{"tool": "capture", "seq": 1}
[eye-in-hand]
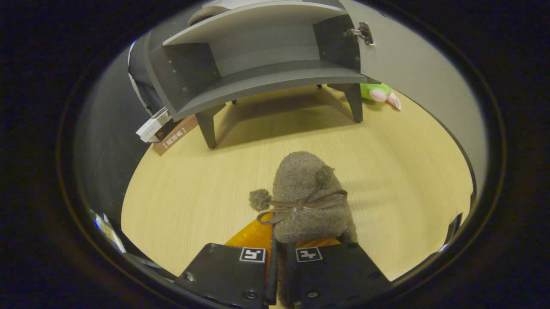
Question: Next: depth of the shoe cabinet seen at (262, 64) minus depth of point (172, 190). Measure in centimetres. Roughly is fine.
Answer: 8 centimeters

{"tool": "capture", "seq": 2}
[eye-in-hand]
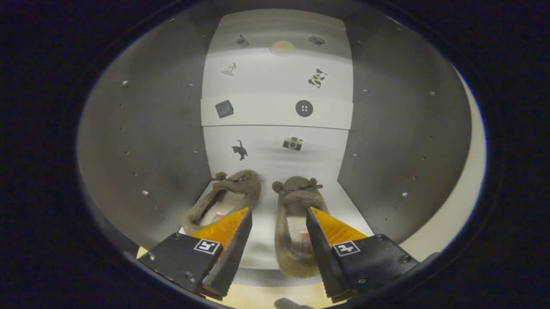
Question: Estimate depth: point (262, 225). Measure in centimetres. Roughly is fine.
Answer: 23 centimeters

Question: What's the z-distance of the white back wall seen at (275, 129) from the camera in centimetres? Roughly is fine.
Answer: 31 centimeters

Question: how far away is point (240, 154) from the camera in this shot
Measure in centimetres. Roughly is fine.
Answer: 34 centimeters

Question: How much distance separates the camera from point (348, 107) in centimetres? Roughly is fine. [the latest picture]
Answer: 28 centimeters

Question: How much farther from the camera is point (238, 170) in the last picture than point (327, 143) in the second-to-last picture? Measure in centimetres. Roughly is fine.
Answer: 9 centimeters

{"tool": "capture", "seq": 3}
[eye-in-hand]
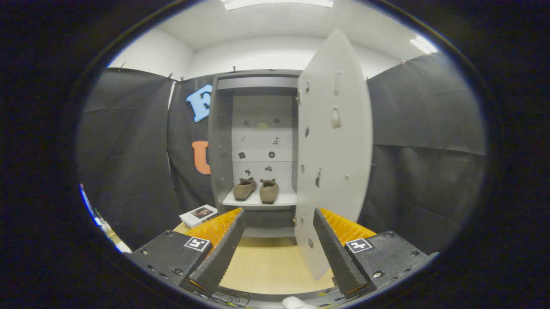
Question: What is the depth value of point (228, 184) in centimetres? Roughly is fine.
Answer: 71 centimeters

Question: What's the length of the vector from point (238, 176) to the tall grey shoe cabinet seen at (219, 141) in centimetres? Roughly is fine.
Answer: 32 centimeters

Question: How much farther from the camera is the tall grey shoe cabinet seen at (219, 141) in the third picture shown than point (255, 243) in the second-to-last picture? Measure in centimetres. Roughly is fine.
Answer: 40 centimeters

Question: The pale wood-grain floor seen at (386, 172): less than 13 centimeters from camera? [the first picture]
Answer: no

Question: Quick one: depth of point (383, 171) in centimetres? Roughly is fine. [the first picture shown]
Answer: 19 centimeters

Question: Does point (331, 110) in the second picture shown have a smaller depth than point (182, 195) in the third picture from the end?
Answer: no

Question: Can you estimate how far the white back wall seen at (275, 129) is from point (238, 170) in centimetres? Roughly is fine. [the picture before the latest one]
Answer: 15 centimeters

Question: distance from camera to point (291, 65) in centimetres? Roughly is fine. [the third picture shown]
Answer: 102 centimeters

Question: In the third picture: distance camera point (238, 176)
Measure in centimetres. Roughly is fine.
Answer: 83 centimeters

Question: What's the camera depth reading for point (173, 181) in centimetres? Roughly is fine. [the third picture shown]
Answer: 99 centimeters

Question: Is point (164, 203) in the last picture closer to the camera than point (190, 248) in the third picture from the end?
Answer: no

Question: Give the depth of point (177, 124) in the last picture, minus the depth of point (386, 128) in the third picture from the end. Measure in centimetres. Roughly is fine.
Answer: 71 centimeters

